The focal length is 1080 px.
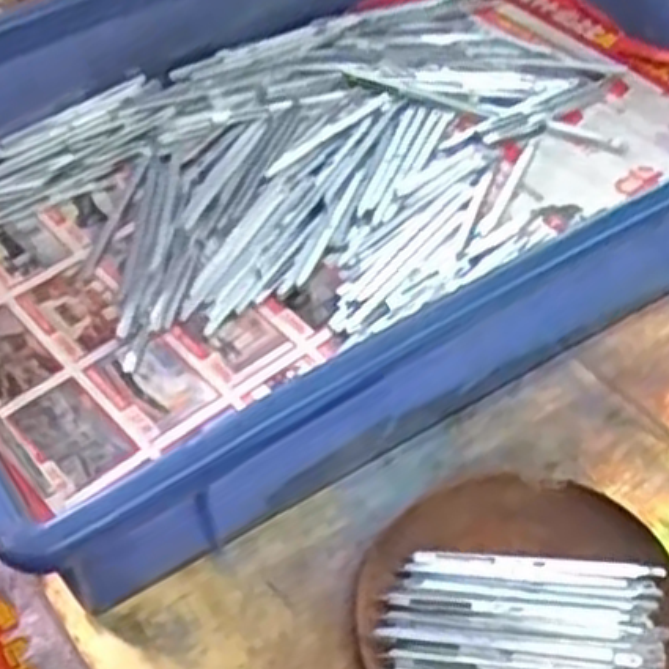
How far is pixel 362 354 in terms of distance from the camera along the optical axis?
0.375 meters

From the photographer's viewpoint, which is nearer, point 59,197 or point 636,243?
point 636,243

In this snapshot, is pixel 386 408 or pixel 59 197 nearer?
pixel 386 408

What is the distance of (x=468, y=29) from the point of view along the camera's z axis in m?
0.619

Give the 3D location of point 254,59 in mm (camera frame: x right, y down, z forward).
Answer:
(-41, -140, 579)

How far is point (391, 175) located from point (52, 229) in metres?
0.165

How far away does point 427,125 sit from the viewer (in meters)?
0.557

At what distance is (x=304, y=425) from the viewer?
0.373 metres

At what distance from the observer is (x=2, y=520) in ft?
1.124

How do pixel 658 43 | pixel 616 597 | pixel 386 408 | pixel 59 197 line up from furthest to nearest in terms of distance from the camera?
1. pixel 658 43
2. pixel 59 197
3. pixel 386 408
4. pixel 616 597

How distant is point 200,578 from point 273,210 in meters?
0.191

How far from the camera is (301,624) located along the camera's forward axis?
0.392 meters

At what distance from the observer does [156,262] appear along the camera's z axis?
0.509 meters

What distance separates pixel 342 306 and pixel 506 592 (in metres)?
0.162

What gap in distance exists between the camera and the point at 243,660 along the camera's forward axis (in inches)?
15.07

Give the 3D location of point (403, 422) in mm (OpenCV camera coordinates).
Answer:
(28, 36, 429)

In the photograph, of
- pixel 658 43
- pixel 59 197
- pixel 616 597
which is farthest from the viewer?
pixel 658 43

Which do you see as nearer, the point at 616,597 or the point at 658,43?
the point at 616,597

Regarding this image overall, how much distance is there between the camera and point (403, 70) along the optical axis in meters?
0.583

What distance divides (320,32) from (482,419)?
0.255m

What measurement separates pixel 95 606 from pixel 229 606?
0.160ft

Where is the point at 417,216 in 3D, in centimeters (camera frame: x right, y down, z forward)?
(4.0, -5.4, 51.8)

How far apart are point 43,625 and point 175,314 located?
15.0 centimetres
